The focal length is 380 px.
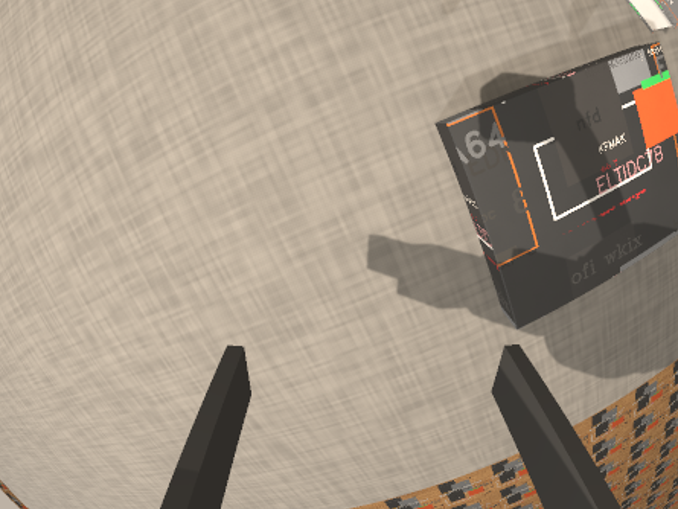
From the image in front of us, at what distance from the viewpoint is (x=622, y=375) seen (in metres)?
0.26

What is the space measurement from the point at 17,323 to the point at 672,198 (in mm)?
537

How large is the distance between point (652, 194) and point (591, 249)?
60mm

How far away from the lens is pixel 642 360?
0.26 metres

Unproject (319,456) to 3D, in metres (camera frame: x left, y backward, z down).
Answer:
(0.018, -0.288, 0.170)

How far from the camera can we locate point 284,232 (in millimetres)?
223

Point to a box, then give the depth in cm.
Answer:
(573, 177), 18.0 cm

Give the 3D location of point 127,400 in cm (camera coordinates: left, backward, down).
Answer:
(18.3, -27.7, 12.9)

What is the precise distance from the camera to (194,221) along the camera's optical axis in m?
0.22

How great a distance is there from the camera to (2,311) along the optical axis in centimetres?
25.6

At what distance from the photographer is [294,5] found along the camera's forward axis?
0.583ft

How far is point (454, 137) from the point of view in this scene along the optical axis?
0.17m

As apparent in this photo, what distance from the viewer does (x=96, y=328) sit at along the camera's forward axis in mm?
253

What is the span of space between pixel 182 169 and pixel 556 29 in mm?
247
